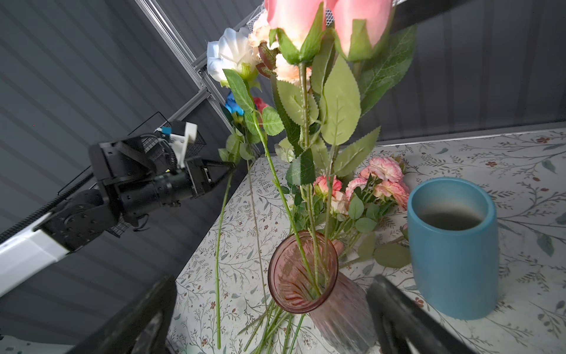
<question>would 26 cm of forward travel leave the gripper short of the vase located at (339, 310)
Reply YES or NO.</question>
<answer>NO</answer>
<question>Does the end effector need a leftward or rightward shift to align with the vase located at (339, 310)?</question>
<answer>Right</answer>
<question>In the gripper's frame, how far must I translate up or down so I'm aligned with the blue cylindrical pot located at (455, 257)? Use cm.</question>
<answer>Down 7.9 cm</answer>
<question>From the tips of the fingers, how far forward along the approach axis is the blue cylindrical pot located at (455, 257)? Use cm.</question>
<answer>8.9 cm</answer>
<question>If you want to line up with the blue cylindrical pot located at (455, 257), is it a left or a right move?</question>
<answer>Right</answer>
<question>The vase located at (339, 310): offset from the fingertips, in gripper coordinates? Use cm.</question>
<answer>Right 8.8 cm; down 19.0 cm; forward 10.3 cm</answer>
